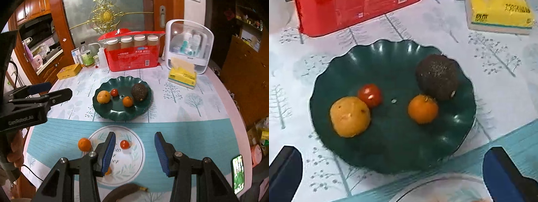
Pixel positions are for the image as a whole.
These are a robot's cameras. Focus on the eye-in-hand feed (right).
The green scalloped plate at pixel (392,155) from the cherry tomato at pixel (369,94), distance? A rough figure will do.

94 mm

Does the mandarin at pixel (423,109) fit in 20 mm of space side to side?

no

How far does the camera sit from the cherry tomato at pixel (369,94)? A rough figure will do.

389 mm

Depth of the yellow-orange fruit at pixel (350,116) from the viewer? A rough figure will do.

344 mm

